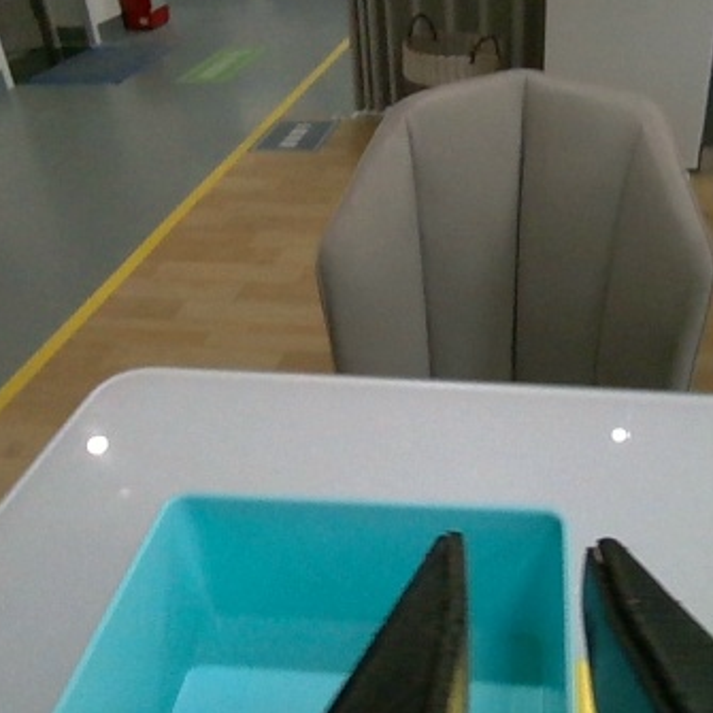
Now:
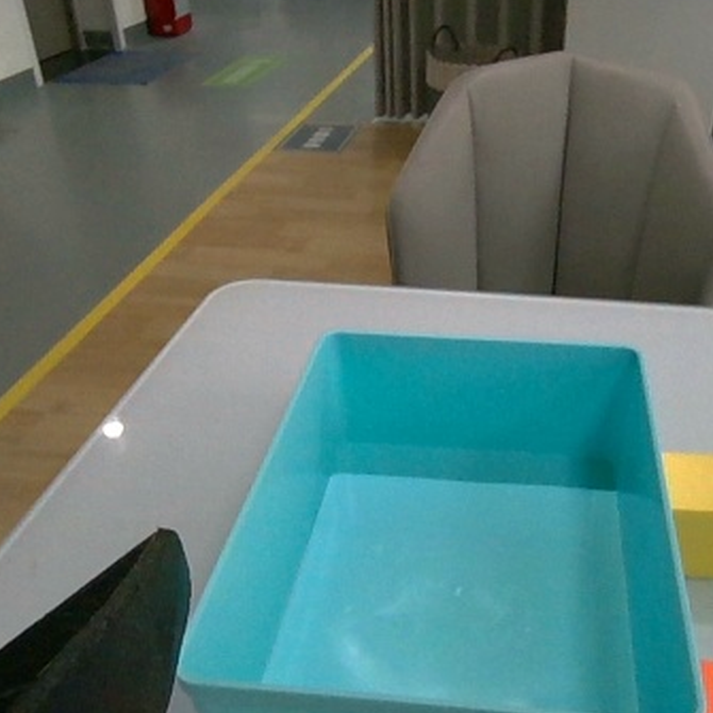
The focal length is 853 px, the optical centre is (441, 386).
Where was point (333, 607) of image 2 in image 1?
out of view
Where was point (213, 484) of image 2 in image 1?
[48, 677]
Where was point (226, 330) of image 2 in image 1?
[107, 437]
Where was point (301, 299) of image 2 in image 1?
[202, 387]
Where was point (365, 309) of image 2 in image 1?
[274, 400]
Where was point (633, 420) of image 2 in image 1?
[555, 610]
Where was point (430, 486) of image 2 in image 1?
[313, 677]
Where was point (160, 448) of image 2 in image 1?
out of view
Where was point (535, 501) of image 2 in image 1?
hidden
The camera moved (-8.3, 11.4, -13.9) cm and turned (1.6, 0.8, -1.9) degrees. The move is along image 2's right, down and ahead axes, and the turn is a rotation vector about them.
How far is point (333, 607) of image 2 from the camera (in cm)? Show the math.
Same point in image 1: out of view, so can't triangulate
Depth by eye: about 55.2 cm
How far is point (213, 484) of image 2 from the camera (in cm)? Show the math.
Same point in image 1: (48, 677)
Lens distortion: small
Without the rotation = (48, 677) rotated by (-1.6, -0.8, 1.9) degrees = (19, 692)
Shift in y = 692 - 484 = 208 px
Pixels from centre = 692 - 386 = 306 px
Depth = (focal length * move down - pixels from centre * move ahead) / shift = (853 * 11.4 - 306 * (-13.9)) / 208 = (9724.2 - (-4253.4)) / 208 = 13977.6 / 208 = 67.2 cm
